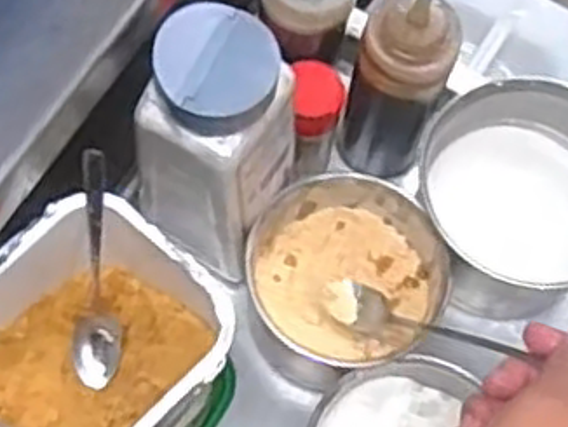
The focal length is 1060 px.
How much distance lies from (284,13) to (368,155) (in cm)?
14.4

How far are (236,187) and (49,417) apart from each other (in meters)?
0.158

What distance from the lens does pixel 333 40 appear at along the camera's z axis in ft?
2.183

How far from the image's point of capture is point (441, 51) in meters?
0.610

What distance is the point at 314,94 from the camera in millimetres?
661

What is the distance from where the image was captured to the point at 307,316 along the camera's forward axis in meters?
0.677

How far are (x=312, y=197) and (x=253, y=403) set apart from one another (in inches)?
5.31

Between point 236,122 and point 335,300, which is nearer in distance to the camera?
point 236,122

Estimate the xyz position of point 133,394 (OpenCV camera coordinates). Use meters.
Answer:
(-0.078, 0.094, 0.557)

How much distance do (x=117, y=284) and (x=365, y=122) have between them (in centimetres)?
20.7

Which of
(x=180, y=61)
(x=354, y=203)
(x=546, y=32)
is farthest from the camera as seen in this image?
(x=546, y=32)

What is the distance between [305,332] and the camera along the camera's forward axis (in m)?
0.673

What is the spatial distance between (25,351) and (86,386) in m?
0.042

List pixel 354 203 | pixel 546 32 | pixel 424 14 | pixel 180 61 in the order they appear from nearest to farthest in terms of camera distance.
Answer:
pixel 180 61 → pixel 424 14 → pixel 354 203 → pixel 546 32

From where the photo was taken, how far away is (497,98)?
26.38 inches

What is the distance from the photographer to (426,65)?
0.612 m

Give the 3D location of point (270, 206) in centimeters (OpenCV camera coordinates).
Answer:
(-0.8, -0.4, 64.4)

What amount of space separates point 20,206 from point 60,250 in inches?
5.55

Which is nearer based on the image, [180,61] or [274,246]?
[180,61]

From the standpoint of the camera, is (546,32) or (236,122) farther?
(546,32)

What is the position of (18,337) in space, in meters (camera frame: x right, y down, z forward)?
(-0.145, 0.067, 0.583)

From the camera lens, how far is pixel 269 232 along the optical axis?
677 millimetres

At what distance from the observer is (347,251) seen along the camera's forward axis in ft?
2.291
